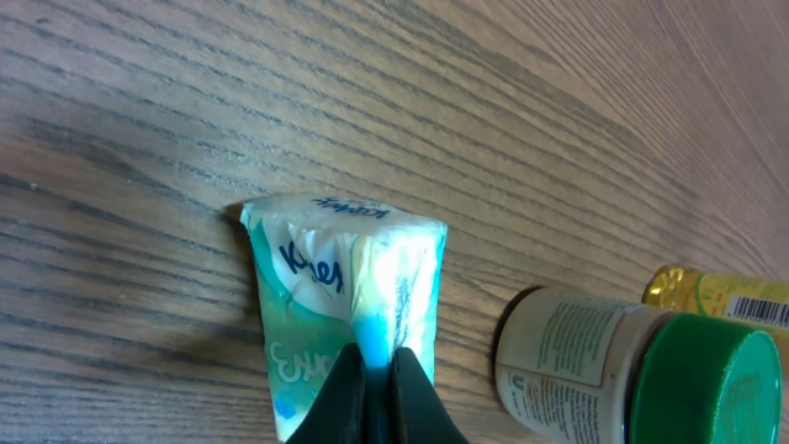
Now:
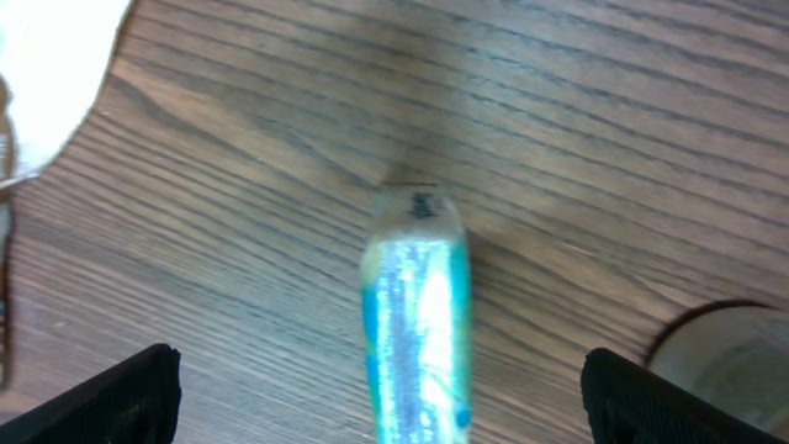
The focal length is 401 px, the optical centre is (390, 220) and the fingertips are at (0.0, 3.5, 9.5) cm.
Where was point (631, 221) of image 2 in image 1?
[462, 231]
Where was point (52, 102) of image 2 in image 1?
out of view
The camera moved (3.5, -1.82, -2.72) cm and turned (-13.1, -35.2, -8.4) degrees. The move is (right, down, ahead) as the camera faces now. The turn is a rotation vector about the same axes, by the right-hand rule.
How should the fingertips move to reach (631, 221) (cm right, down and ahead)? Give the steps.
In image 1: (462, 231)
Lens distortion: small
With the camera's turn undone = (462, 231) rotated by (13.1, 35.2, 8.4) degrees = (807, 160)
Parallax in x = 807 - 631 = 176 px
Pixels from centre = 807 - 390 = 417 px
Depth = (focal length * move right - pixels from centre * move ahead) / parallax = (401 * 3.5 - 417 * (-2.72)) / 176 = (1403.5 - (-1134.24)) / 176 = 2537.74 / 176 = 14.4 cm
Right of the camera = (x - centre x) * depth / focal length = (631 - 390) * 14.4 / 401 = 8.7 cm
Down from the camera = (y - centre y) * depth / focal length = (221 - 220) * 14.4 / 401 = 0.0 cm
Offset = (right, down, depth) - fingertips = (8.7, 0.0, 14.4) - (0.0, 3.5, 9.5) = (8.7, -3.5, 4.9) cm
Is that point where the fingertips would close? no
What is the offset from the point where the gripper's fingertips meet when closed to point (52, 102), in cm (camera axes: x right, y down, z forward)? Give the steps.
In image 1: out of view, so can't triangulate
Depth: about 13.9 cm
Right of the camera: about -11.9 cm
Down from the camera: about -4.1 cm
Offset = (right, down, depth) - fingertips = (-11.9, -4.1, 13.9) - (0.0, 3.5, 9.5) = (-11.9, -7.6, 4.4) cm
Is that point where the fingertips would close? no
